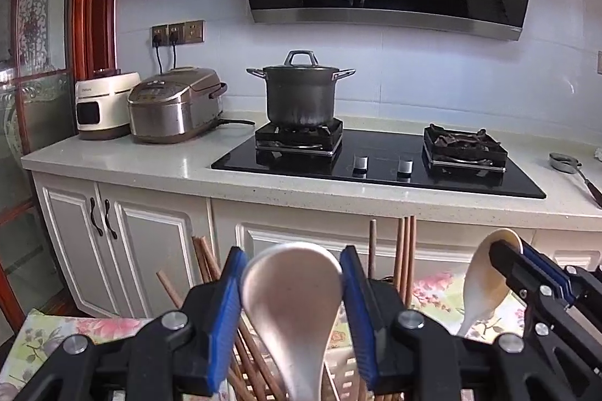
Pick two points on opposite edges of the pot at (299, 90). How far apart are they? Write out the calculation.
Actual size ≈ 25.9 cm
Edges: (267, 104), (354, 69)
Size in pixels = √((354 − 267)² + (104 − 69)²) = 94 px
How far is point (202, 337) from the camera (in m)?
0.075
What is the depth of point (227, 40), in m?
1.206
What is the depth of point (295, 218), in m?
0.725
